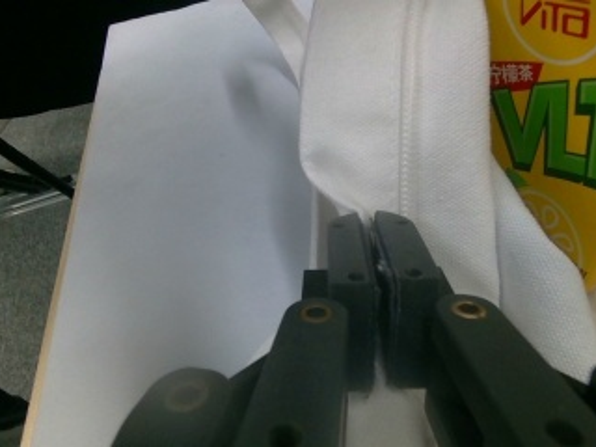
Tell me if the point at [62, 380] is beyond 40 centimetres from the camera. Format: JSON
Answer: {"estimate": false}
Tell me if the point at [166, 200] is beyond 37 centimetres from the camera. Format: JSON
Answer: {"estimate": false}
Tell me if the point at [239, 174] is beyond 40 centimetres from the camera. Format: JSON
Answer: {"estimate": false}
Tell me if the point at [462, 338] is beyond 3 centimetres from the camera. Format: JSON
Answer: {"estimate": true}
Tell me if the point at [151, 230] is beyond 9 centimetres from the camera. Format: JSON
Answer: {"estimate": true}
